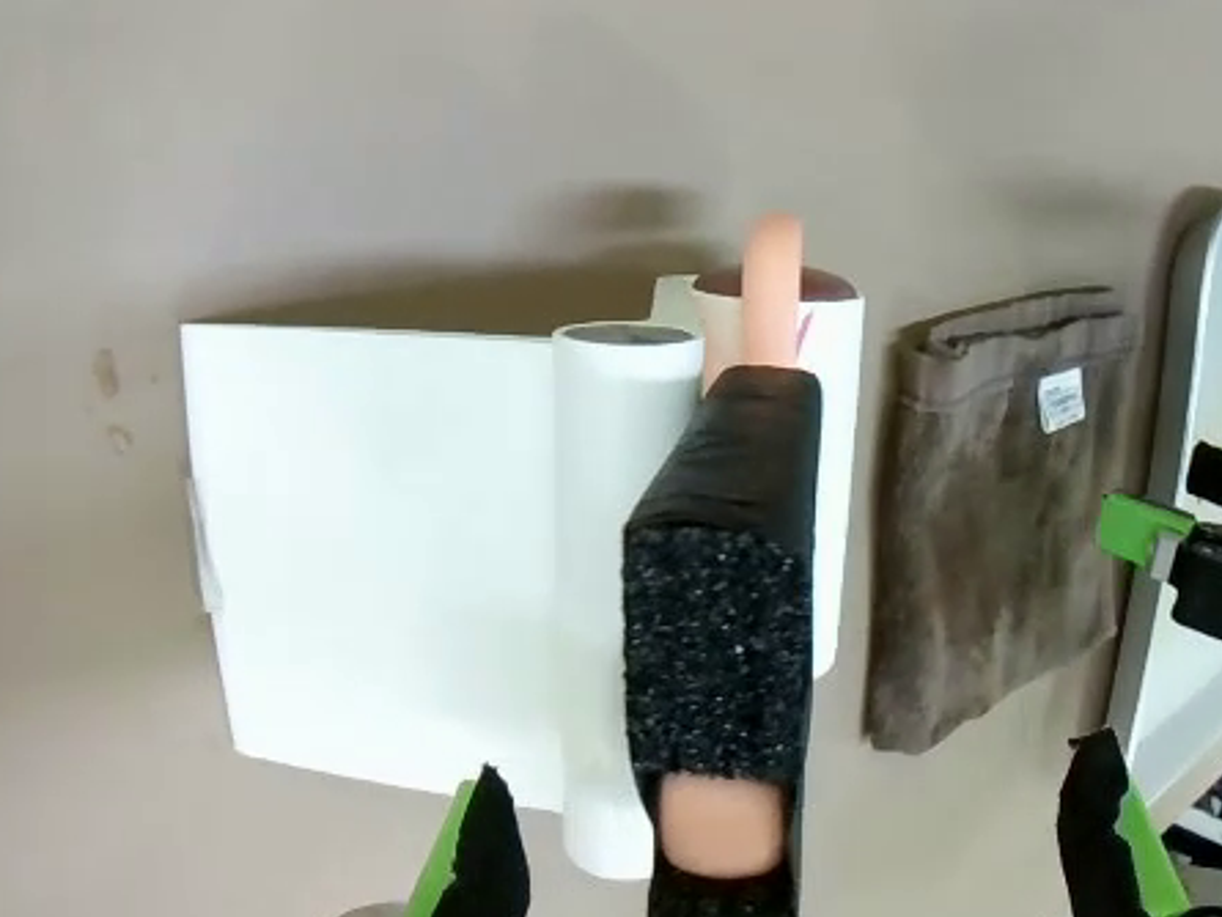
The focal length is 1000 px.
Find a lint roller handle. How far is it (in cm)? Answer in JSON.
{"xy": [720, 646], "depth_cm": 10.8}
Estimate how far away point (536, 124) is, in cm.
23.2
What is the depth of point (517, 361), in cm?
17.9
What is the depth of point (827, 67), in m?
0.29
